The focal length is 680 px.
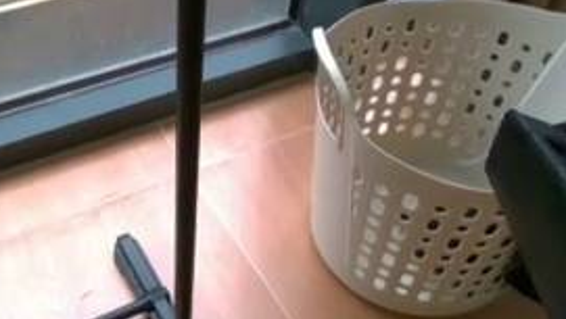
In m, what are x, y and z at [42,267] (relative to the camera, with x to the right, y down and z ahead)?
(-0.355, 0.161, 0.963)

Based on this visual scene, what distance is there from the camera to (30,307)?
91.0cm

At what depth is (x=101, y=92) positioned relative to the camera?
1144mm

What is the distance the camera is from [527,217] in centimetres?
21.7

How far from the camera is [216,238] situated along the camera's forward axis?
107.8 centimetres

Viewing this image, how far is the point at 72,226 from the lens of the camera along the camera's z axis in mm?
1025

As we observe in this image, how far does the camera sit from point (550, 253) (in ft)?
0.66

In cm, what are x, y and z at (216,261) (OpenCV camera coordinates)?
(-10.7, 15.8, 104.4)

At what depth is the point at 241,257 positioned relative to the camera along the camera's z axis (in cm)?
105.6

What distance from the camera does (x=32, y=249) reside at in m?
0.98

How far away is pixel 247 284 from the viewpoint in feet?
3.36
